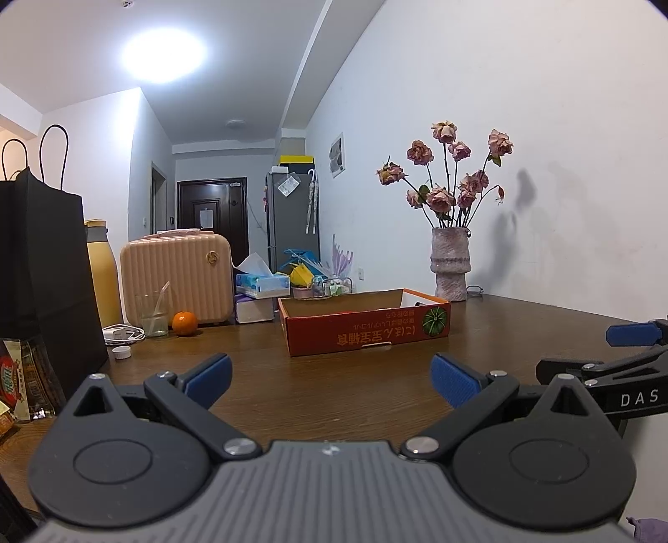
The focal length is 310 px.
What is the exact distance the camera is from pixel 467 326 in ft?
2.144

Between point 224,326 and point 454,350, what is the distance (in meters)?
0.548

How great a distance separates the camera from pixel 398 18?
132.8 cm

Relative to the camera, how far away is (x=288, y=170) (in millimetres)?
3342

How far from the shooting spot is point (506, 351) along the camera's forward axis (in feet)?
1.541

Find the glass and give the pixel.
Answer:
[153, 313]

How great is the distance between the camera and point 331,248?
3041mm

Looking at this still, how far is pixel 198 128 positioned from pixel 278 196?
1.814 meters

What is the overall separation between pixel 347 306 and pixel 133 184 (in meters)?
2.844

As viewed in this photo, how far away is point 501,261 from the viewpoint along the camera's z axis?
38.51 inches

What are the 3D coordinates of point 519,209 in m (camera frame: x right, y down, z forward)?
(0.606, -0.224, 0.868)

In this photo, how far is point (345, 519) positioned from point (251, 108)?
4.091 m

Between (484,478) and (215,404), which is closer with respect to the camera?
(484,478)

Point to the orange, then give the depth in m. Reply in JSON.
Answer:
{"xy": [184, 323], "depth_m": 0.657}

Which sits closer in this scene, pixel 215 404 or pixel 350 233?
pixel 215 404

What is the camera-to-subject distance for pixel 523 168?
2.686 feet

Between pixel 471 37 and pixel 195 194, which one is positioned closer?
pixel 471 37

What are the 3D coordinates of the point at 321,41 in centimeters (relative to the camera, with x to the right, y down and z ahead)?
(-8.7, -186.2, 192.7)

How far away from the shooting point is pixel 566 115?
605 mm
